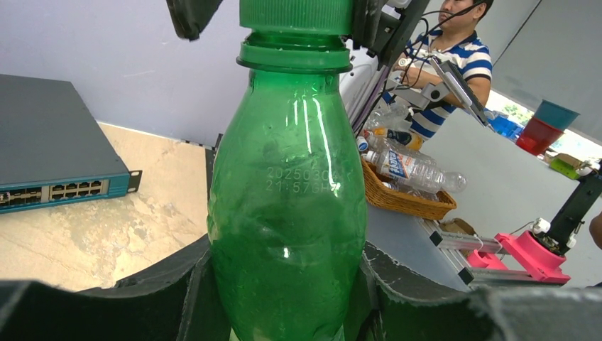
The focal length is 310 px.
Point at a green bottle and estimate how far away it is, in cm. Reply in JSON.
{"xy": [287, 218], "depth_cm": 8.1}
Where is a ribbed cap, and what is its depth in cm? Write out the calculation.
Position in the image: (320, 17)
Opposite edges: (240, 17), (351, 17)
Span in pixels = 351 − 240 = 111 px
Real span ≈ 2.8 cm
Depth = focal length × real span ÷ span in pixels = 310 × 2.8 ÷ 111 = 7.8 cm
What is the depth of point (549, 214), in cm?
209.9
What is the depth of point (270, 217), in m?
0.08
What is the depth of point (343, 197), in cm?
8.5
